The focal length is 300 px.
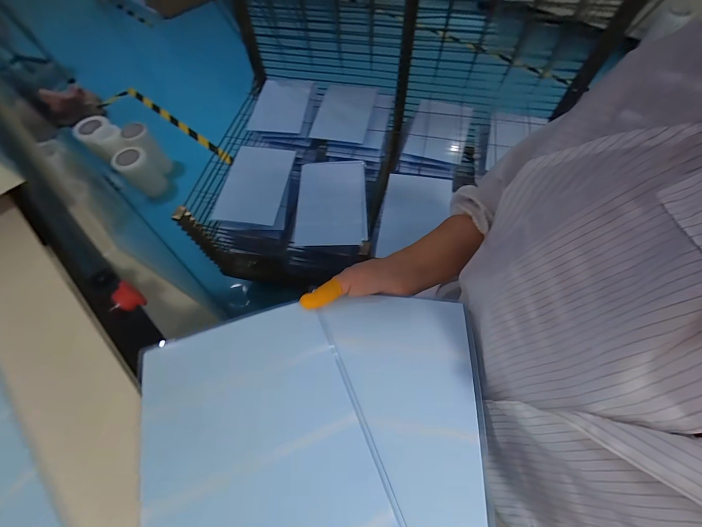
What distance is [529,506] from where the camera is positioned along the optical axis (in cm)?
23.5

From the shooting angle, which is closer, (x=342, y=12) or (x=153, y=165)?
(x=342, y=12)

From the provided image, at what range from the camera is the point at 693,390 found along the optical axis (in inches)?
5.34

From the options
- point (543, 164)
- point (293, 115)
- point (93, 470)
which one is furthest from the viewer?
point (293, 115)

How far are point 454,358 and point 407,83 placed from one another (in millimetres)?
1030

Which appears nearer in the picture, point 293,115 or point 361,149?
point 361,149

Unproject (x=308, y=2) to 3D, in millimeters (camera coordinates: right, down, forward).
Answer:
(-123, -764, 868)

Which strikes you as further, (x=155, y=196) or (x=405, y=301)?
(x=155, y=196)

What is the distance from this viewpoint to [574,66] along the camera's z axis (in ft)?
2.90

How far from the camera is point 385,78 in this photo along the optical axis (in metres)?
1.02

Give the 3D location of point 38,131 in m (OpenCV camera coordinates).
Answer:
(-1.398, -0.588, 1.327)

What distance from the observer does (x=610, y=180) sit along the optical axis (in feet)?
0.60

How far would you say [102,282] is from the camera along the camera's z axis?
0.38 meters

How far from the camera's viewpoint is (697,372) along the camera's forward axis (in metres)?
0.14

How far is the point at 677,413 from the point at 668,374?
1.7 cm

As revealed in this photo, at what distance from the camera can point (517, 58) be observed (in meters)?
0.87

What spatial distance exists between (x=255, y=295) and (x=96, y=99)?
1903 mm

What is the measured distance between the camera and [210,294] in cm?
112.1

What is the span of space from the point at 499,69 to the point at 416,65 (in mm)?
250

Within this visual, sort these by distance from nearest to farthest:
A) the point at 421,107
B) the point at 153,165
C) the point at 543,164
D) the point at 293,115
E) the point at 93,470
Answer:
the point at 543,164 < the point at 93,470 < the point at 421,107 < the point at 293,115 < the point at 153,165

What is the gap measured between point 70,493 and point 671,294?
0.45 meters

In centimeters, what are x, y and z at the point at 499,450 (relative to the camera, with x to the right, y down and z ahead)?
(12.9, 16.3, 25.9)

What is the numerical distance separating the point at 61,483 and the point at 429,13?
3.716ft
